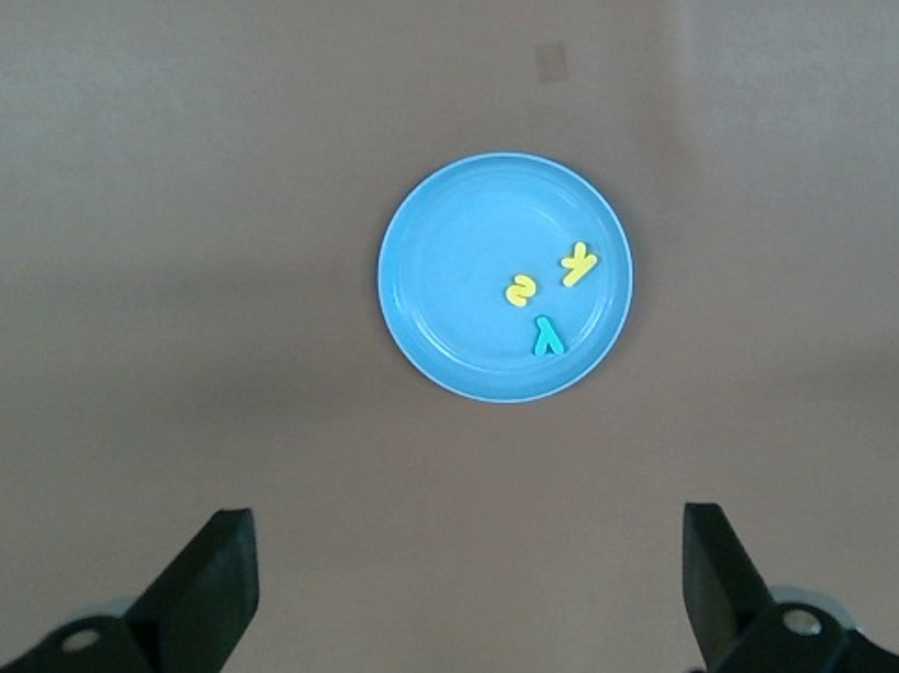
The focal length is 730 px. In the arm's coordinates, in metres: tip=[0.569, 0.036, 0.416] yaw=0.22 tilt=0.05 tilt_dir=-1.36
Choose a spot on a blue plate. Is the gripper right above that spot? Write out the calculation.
Blue plate: pixel (498, 219)
Going straight down, the gripper lands at: (506, 250)
Offset right in the image ≈ -0.005 m
Offset up in the image ≈ 0.026 m
Image right, in the arm's axes = (cos(yaw), sin(yaw)) = (cos(0.22), sin(0.22)) = (0.976, 0.218)
Image up, in the arm's axes = (-sin(yaw), cos(yaw)) = (-0.218, 0.976)
Move = offset right × image right + offset up × image up = -0.005 × (0.976, 0.218) + 0.026 × (-0.218, 0.976) = (-0.011, 0.024) m
Target = tip + move = (0.569, 0.036) + (-0.011, 0.024) = (0.558, 0.060) m
Length of the move = √((-0.011)² + 0.024²) = 0.026 m
Lined up (within 0.02 m)? 0.026 ≥ 0.02, so no
